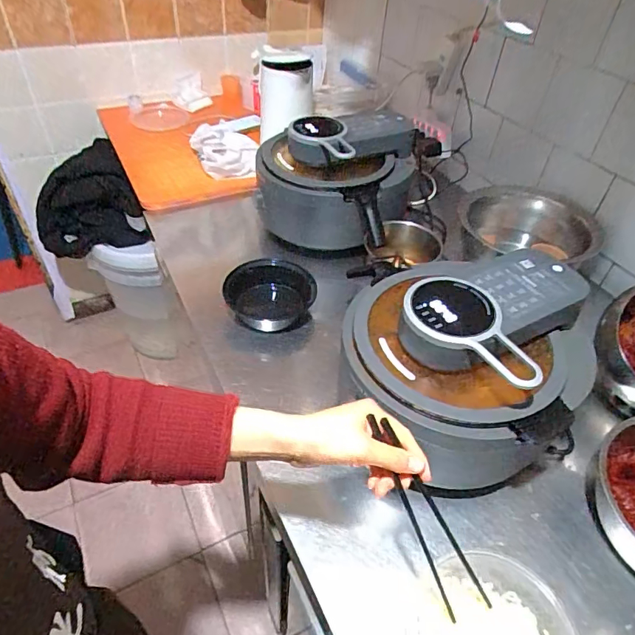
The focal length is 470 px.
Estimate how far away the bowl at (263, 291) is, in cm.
87.9
